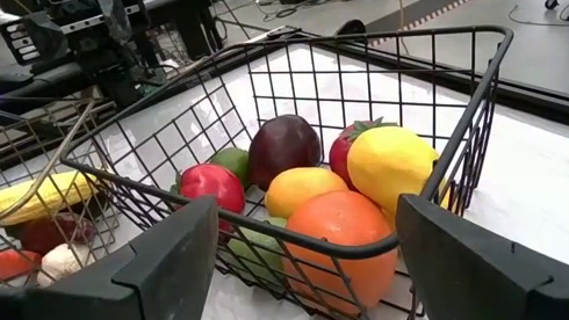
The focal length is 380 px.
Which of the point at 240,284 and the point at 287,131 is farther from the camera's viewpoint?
the point at 287,131

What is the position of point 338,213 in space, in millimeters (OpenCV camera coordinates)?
(33, 33, 232)

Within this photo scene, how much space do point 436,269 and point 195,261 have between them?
54 mm

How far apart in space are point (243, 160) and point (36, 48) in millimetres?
329

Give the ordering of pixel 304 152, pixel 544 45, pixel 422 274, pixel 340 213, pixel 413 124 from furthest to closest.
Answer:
pixel 544 45, pixel 413 124, pixel 304 152, pixel 340 213, pixel 422 274

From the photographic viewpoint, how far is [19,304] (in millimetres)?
35

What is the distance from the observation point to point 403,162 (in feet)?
0.764

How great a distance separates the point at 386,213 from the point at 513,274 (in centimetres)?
18.5

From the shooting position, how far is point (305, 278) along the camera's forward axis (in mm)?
204

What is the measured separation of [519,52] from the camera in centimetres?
263.2

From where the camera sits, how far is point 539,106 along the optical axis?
0.382 m

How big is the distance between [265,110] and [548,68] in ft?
8.148

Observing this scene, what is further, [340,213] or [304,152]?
[304,152]

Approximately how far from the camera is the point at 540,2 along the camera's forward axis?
325.3 cm

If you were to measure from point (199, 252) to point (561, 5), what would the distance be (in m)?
4.043

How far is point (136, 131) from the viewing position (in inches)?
25.95

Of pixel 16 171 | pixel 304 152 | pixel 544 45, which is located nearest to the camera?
pixel 304 152

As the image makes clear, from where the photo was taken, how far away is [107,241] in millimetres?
399

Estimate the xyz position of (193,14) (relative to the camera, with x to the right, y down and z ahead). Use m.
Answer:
(-0.294, -0.469, 1.186)

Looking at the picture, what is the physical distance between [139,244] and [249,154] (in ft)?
1.012

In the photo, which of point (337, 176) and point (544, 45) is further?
point (544, 45)

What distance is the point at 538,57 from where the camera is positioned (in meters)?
2.516

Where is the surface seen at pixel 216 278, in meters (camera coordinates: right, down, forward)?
(-0.058, 0.100, 0.319)
